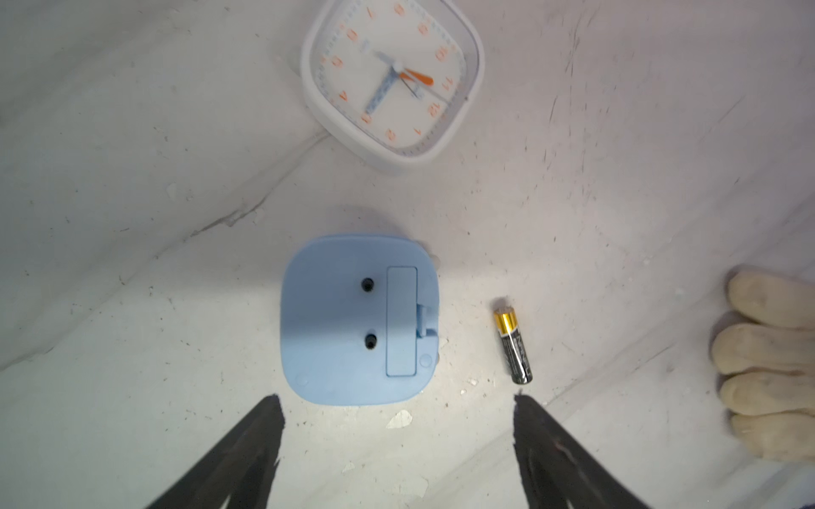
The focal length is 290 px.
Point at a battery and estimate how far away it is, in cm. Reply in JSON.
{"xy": [505, 313], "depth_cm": 19.7}
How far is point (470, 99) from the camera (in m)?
0.164
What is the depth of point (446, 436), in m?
0.204
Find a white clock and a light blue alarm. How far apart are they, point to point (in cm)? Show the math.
White clock: pixel (392, 60), depth: about 16.2 cm
Light blue alarm: pixel (361, 283), depth: about 16.0 cm
Offset in the image plane: about 11.9 cm
Depth offset = 16.2 - 16.0 = 0.2 cm
Straight-line distance = sqrt(offset in the image plane^2 + depth offset^2) = sqrt(11.9^2 + 0.2^2) = 11.9 cm
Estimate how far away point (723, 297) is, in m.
0.228
